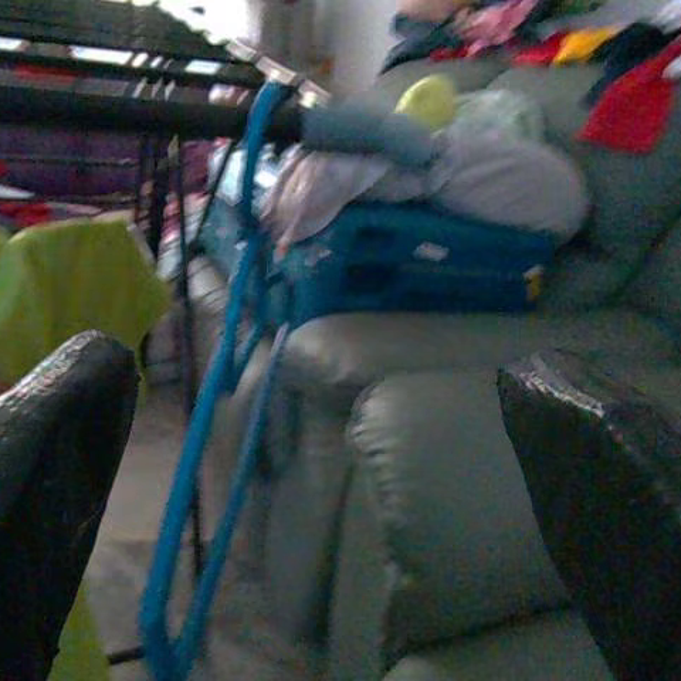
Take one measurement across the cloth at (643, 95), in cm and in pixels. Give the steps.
Actual size ~ 20.9 cm
Edge pixels: (612, 148), (677, 39)
Apparent size = sqrt((677 - 612)**2 + (148 - 39)**2) = 127 px
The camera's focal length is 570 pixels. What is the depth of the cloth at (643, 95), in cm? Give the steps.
Distance = focal length * actual size / apparent size = 570 * 20.9 / 127 = 93.8 cm
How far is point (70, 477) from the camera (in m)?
0.07
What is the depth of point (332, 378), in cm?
64.9
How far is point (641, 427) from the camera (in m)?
0.07
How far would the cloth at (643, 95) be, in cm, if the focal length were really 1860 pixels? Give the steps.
Distance = focal length * actual size / apparent size = 1860 * 20.9 / 127 = 306.1 cm
